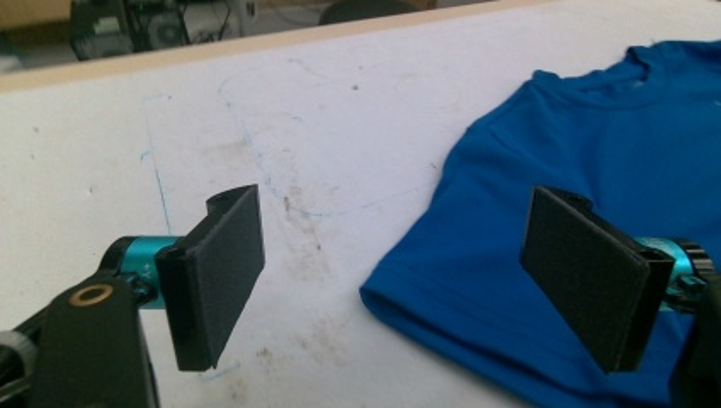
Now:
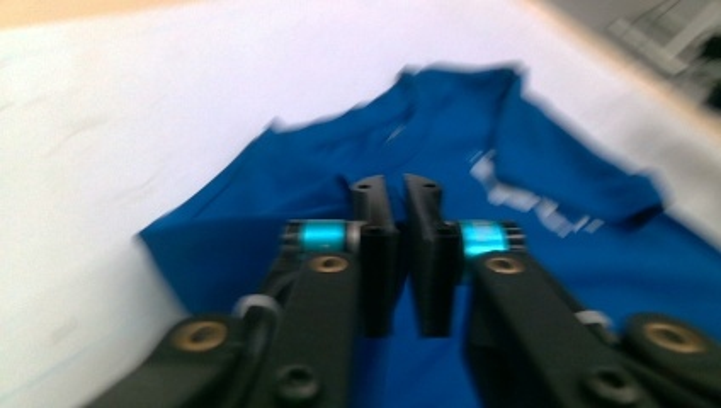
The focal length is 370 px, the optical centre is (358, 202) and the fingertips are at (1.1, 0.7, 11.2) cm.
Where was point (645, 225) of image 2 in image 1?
out of view
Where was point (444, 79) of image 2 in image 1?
[679, 48]
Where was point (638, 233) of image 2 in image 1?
out of view
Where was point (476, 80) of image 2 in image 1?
[712, 49]
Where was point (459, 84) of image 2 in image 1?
[692, 53]
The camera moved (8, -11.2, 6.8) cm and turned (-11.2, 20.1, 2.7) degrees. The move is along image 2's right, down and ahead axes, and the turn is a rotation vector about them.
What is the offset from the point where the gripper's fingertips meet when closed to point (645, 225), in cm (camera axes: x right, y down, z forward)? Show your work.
Same point in image 1: out of view, so can't triangulate
Depth by eye ≈ 26.0 cm
Right of the camera ≈ 20.4 cm
Down from the camera ≈ 1.6 cm
From the fingertips = (right, down, depth) − fingertips = (20.4, 1.6, 26.0) − (1.1, 0.7, 11.2) = (19.3, 0.9, 14.8) cm
Between the fingers? no
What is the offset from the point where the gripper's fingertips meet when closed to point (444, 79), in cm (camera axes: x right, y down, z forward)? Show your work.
Same point in image 1: (679, 48)
Lens distortion: small
Corrected for the turn = (679, 48) rotated by (11.2, -20.1, -2.7) degrees = (510, -14)
Disparity in y = -14 − 79 = -93 px
Pixels from centre = -14 − 202 = -216 px
Depth = (focal length × move down − pixels from centre × move ahead) ÷ disparity = (370 × (-11.2) − (-216) × 6.8) ÷ (-93) = (-4144 − (-1468.8)) ÷ (-93) = -2675.2 ÷ (-93) = 28.8 cm
Right of the camera ≈ 6.7 cm
Down from the camera ≈ -9.7 cm
From the fingertips = (right, down, depth) − fingertips = (6.7, -9.7, 28.8) − (1.1, 0.7, 11.2) = (5.6, -10.4, 17.6) cm
Between the fingers? no
